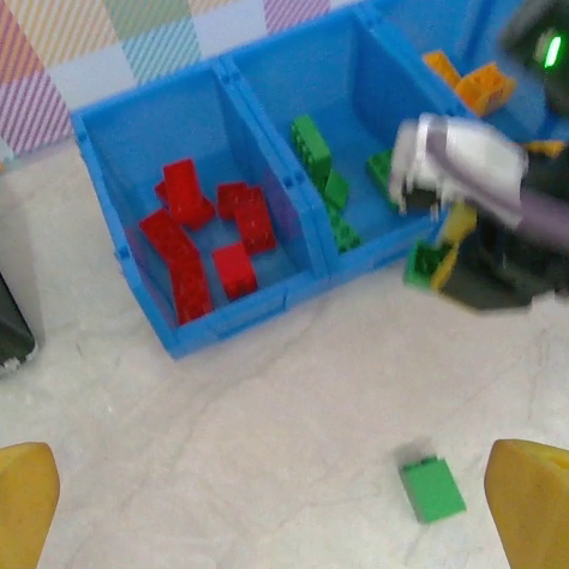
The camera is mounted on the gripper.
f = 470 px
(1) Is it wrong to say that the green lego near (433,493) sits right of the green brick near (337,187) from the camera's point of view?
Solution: no
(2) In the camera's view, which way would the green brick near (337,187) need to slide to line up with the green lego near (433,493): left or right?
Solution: right
